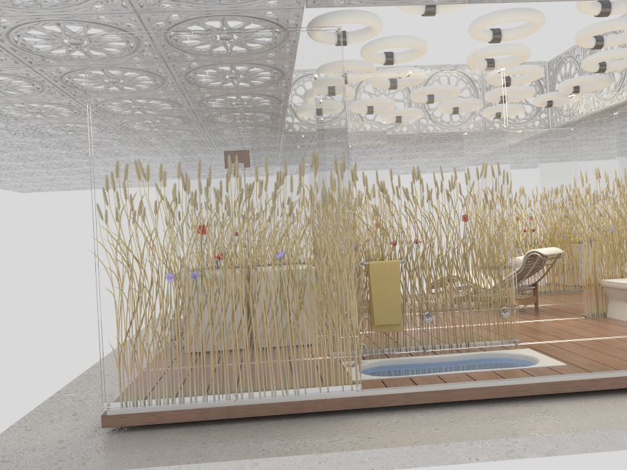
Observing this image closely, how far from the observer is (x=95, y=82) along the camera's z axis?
4.18 meters

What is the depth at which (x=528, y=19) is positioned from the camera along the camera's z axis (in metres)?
5.58

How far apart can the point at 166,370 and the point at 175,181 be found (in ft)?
4.31

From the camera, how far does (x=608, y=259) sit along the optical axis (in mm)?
7070

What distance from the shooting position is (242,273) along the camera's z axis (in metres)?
4.26

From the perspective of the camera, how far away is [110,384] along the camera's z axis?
4.18m

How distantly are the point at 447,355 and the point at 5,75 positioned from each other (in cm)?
485

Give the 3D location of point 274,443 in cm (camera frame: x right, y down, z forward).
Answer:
(-25, 131, 383)

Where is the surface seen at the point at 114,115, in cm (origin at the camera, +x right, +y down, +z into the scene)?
(-138, -83, 419)

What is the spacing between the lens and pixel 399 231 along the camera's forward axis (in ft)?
18.4

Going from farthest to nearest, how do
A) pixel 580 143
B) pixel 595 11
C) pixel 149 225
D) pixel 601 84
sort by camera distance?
pixel 601 84, pixel 580 143, pixel 595 11, pixel 149 225

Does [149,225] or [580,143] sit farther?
[580,143]

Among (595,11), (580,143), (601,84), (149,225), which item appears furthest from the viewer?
(601,84)

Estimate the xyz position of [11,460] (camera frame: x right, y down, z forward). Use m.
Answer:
(-1.87, 1.40, 3.78)

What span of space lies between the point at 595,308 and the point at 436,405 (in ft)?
11.6

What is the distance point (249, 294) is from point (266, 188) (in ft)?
2.48

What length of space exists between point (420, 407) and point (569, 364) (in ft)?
4.36

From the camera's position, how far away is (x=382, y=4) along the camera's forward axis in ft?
14.6

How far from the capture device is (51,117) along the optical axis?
7664 mm

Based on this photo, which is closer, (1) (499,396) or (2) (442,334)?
(1) (499,396)

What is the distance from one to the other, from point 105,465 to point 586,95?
6.35 m

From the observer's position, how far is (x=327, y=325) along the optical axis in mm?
4303

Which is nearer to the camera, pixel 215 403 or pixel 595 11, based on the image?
pixel 215 403
